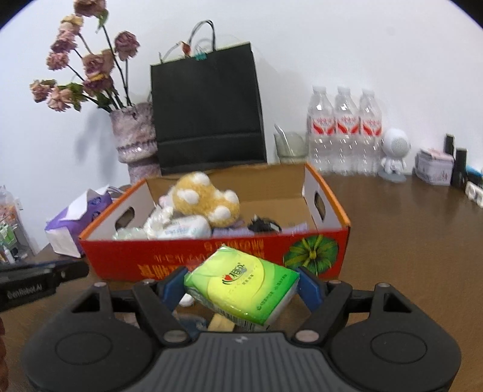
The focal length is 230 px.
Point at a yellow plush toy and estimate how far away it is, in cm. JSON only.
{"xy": [195, 196], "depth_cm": 29.7}
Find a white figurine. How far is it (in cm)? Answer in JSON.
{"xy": [396, 146], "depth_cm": 43.5}
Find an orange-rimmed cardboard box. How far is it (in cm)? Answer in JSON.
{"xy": [292, 195], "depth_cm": 42.7}
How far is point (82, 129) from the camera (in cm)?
63.7
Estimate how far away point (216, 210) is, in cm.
31.3
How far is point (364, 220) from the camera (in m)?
0.34
